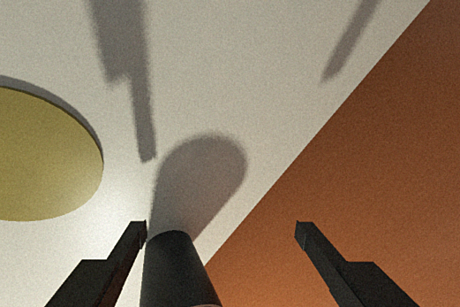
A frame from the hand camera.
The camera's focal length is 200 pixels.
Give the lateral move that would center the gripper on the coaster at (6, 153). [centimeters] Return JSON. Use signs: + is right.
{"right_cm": -13.1}

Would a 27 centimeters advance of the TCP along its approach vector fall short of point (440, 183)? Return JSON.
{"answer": false}

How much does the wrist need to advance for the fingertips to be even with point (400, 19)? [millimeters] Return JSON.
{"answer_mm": 54}

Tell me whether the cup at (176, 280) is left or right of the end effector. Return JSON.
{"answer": "left"}

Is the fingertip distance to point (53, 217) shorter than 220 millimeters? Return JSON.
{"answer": true}

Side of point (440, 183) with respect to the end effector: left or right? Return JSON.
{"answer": "right"}

